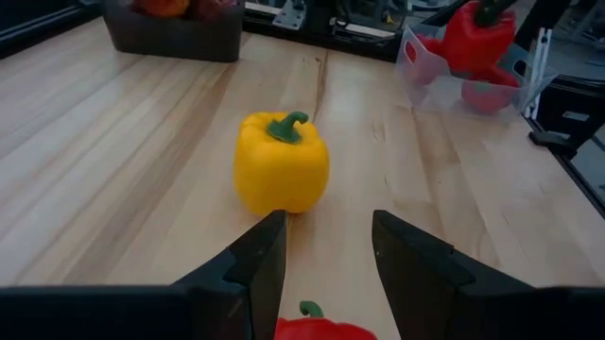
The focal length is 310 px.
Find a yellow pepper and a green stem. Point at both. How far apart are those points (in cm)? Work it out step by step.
Yellow pepper: pixel (282, 161), depth: about 20.9 cm
Green stem: pixel (282, 131), depth: about 22.5 cm
Gap across the image: about 2.2 cm
Depth gap = 22.5 - 20.9 = 1.6 cm
Straight-line distance = sqrt(gap across the image^2 + depth gap^2) = sqrt(2.2^2 + 1.6^2) = 2.7 cm
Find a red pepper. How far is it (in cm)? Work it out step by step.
Pixel: (475, 45)
Edges: (446, 30), (507, 48)
Size in the image = sqrt((507 - 446)^2 + (48 - 30)^2) = 64 px
True size: about 7.9 cm
Distance from the camera = focal length * true size / size in the image = 310 * 7.9 / 64 = 38.3 cm
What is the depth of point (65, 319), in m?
0.035
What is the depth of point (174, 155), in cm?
29.8
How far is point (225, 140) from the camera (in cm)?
32.6
